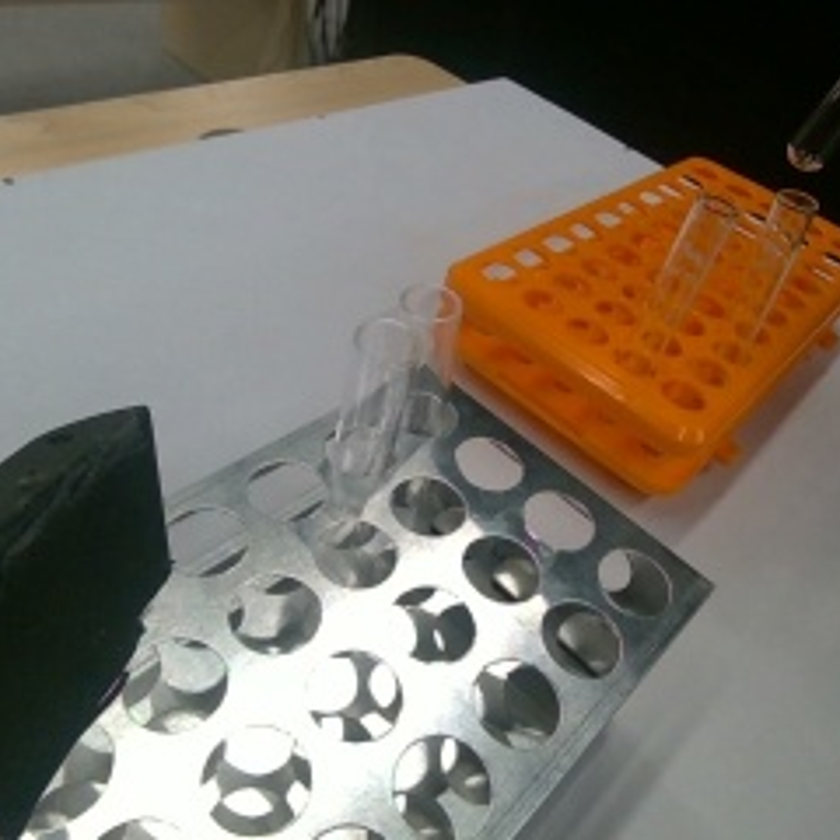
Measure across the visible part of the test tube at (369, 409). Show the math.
True size ≈ 4.8 cm
Opposite edges: (346, 514), (391, 315)
Apparent size = sqrt((391 - 346)^2 + (514 - 315)^2) = 204 px
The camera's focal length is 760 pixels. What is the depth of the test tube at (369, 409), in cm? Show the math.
Depth = focal length * true size / apparent size = 760 * 4.8 / 204 = 17.9 cm
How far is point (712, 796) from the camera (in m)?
0.22
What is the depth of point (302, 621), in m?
0.15
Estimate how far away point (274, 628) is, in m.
0.15
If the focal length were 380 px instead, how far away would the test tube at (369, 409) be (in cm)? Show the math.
Depth = focal length * true size / apparent size = 380 * 4.8 / 204 = 8.9 cm
